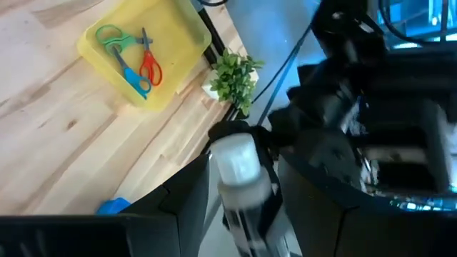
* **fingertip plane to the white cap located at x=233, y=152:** 0.03 meters
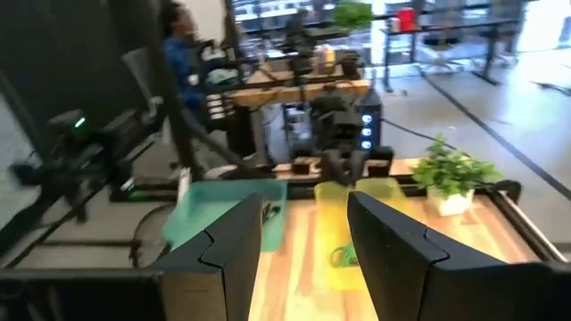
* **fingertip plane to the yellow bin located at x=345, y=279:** 0.30 meters
